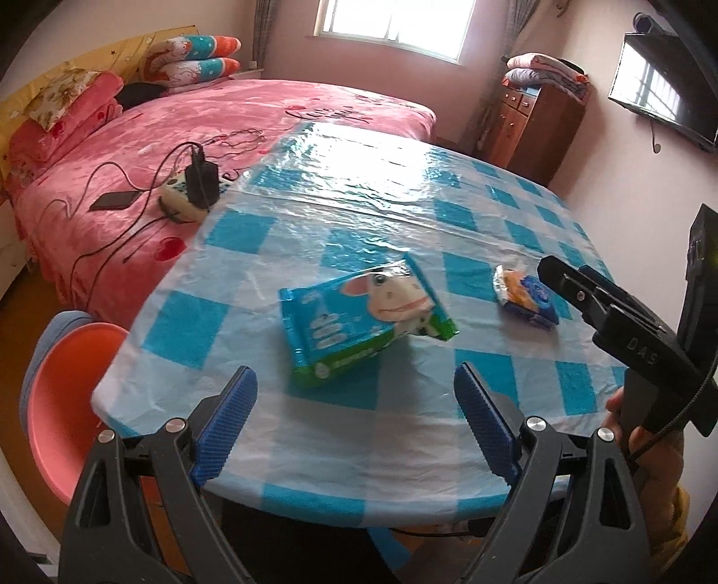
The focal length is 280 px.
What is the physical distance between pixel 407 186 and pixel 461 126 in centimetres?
246.3

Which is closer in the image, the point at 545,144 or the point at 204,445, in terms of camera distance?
the point at 204,445

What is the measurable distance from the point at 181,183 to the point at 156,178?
6.70 inches

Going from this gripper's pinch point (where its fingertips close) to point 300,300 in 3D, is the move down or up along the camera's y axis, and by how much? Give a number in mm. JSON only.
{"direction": "up", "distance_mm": 30}

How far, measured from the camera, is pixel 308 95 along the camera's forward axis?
106.9cm

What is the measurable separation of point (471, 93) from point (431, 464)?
9.101 ft

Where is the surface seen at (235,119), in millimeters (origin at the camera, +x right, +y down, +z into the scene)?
(-407, -594, 737)

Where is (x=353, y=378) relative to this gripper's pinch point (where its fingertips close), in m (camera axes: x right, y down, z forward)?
(-0.001, 0.020, 0.042)

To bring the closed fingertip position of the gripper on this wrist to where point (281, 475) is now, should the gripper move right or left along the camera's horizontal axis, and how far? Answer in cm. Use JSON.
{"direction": "left", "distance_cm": 4.1}

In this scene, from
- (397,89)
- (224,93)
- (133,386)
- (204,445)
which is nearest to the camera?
(204,445)

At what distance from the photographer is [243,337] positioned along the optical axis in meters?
0.177

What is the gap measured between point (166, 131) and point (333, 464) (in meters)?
1.088

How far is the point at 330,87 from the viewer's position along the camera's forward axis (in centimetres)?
135.8

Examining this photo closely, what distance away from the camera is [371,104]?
107.5 cm

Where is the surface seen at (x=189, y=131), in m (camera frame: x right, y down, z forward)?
(-0.545, -0.532, 0.665)

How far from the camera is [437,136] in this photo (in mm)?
2269

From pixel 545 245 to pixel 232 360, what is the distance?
41.7 cm

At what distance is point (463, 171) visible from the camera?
0.438m

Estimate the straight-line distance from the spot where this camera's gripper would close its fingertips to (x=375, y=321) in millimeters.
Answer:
42

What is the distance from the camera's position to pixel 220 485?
0.113 metres

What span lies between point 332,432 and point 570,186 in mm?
1627

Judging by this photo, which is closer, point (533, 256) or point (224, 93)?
point (533, 256)

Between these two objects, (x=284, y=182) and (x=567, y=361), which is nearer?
(x=567, y=361)

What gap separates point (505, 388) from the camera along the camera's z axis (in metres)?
0.182

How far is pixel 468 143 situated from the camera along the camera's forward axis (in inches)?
85.64

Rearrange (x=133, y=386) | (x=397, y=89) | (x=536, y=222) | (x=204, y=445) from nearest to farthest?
(x=204, y=445)
(x=133, y=386)
(x=536, y=222)
(x=397, y=89)

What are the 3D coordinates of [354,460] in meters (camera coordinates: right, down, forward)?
(0.000, 0.096, 0.139)
